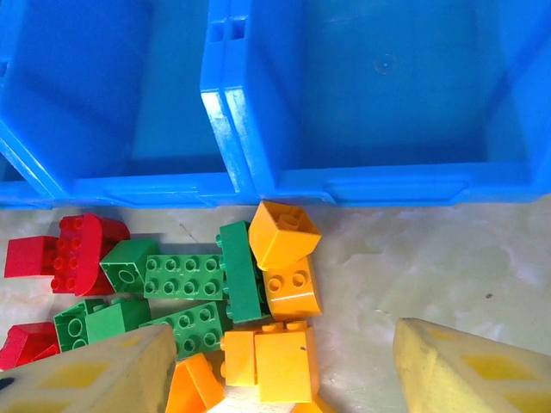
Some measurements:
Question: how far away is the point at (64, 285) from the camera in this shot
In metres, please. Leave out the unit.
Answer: 0.263

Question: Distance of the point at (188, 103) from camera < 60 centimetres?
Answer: Yes

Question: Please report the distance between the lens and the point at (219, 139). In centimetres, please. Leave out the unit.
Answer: 17.4

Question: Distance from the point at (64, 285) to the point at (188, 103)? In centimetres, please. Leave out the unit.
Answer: 18.0

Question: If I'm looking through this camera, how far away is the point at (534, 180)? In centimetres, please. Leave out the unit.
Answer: 15.8

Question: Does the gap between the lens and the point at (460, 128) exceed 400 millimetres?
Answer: No

